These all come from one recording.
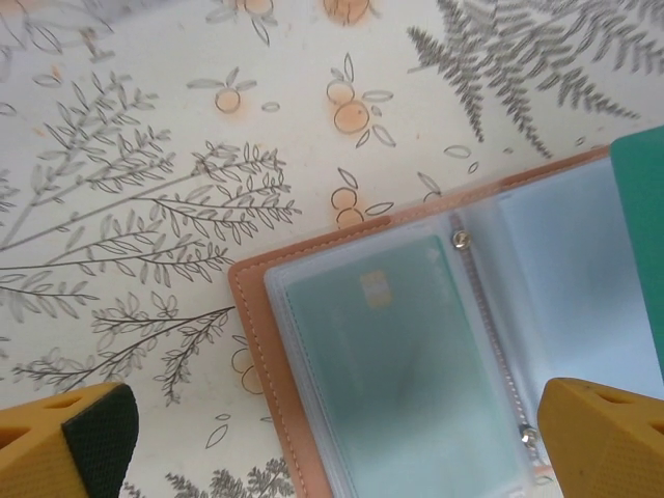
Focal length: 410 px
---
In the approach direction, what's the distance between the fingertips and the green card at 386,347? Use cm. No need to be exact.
Approximately 4 centimetres.
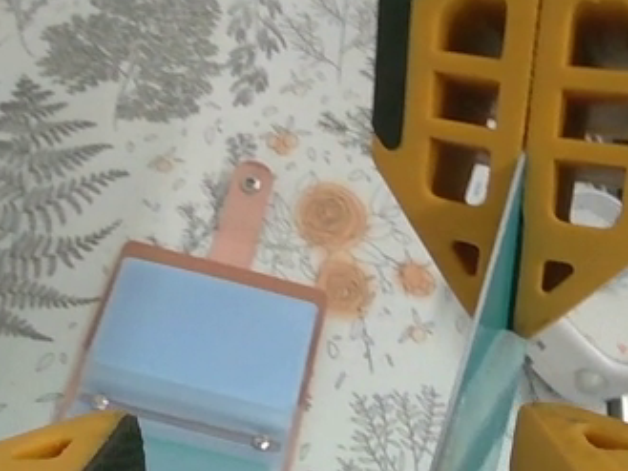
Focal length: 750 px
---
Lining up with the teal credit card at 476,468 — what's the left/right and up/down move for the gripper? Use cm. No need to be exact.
Translate 2 centimetres to the right and 2 centimetres down.
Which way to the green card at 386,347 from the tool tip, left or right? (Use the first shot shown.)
Right, judging by the image.
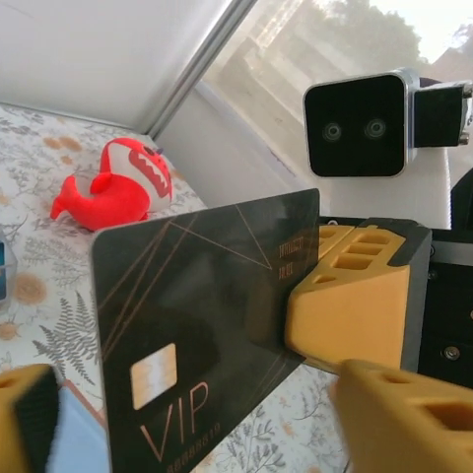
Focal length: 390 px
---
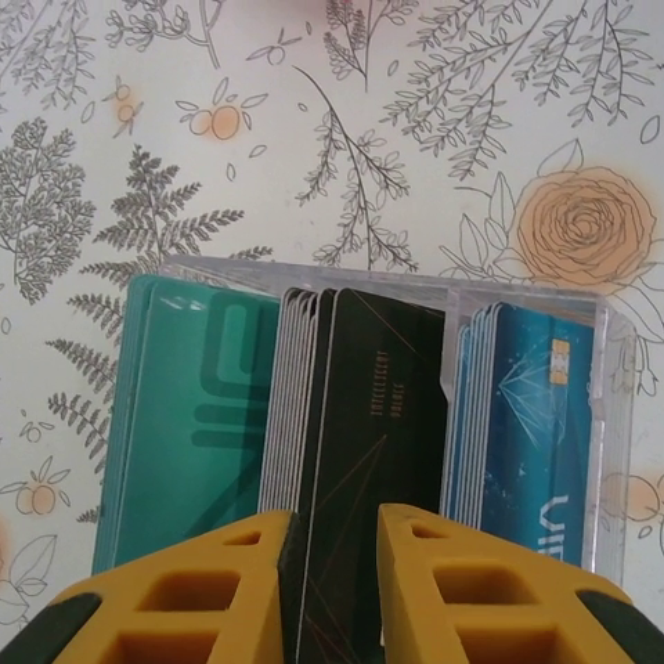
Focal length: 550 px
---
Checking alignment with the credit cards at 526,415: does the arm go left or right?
Going by the photo, right.
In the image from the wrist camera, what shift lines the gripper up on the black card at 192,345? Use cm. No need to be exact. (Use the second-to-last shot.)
Go 0 centimetres to the left and 2 centimetres up.
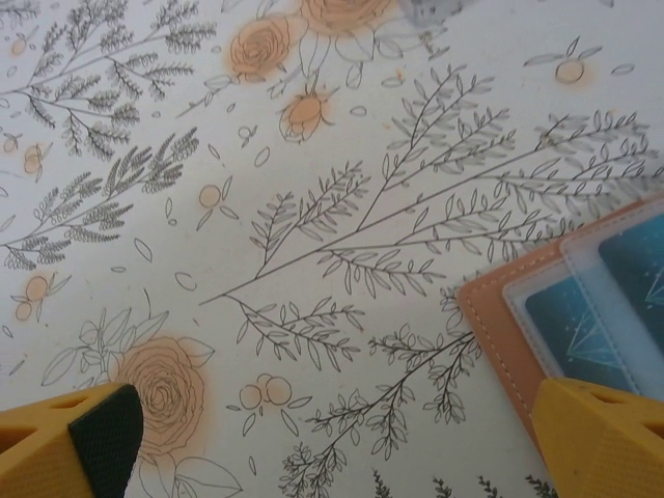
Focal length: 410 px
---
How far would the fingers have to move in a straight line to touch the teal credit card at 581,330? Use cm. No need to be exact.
About 7 centimetres.
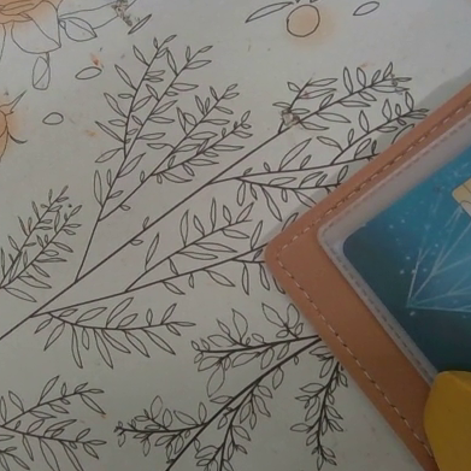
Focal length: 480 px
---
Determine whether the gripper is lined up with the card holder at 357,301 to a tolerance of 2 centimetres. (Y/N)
N
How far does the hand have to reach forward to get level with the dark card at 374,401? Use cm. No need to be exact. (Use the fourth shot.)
About 4 centimetres.
